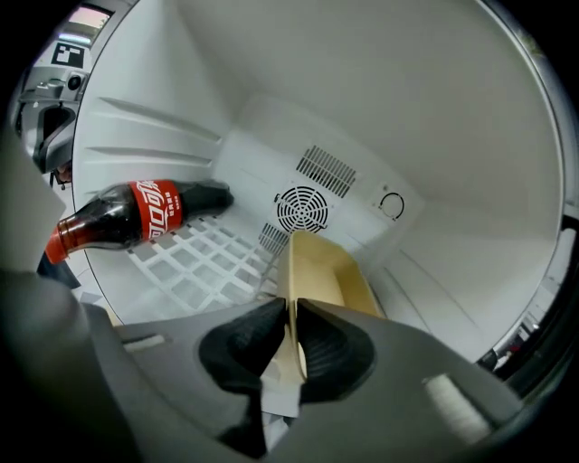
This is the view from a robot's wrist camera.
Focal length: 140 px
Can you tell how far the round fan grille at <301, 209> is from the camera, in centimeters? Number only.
22.3

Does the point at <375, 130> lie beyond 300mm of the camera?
No.

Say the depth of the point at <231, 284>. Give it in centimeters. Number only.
14.2

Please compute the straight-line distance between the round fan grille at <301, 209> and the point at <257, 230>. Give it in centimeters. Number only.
9.0

